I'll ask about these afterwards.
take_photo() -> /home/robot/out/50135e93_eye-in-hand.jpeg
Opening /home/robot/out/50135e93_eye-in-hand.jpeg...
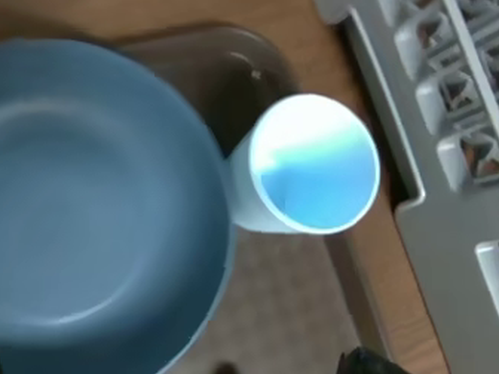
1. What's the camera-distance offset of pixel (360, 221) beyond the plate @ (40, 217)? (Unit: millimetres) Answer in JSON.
{"result_mm": 94}
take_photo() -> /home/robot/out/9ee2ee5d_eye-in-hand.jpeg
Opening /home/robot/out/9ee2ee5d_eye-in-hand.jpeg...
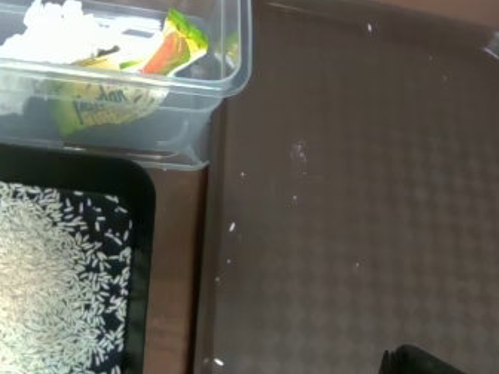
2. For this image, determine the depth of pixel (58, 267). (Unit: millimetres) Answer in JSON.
{"result_mm": 299}
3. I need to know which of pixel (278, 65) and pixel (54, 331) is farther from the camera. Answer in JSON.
{"result": "pixel (278, 65)"}
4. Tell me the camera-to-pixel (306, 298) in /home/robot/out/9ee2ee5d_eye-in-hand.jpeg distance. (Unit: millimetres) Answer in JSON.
{"result_mm": 345}
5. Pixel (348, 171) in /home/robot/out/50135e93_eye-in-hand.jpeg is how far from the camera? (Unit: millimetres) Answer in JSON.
{"result_mm": 291}
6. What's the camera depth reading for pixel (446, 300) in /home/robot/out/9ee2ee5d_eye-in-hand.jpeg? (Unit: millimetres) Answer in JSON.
{"result_mm": 379}
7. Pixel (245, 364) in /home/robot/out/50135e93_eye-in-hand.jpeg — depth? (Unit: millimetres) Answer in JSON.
{"result_mm": 318}
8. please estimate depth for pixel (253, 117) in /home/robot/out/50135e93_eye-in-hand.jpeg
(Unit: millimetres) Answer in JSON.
{"result_mm": 355}
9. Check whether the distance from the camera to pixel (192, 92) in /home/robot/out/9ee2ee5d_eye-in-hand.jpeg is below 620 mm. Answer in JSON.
{"result": true}
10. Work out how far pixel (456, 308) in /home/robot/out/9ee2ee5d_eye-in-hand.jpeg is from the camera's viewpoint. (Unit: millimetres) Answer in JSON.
{"result_mm": 379}
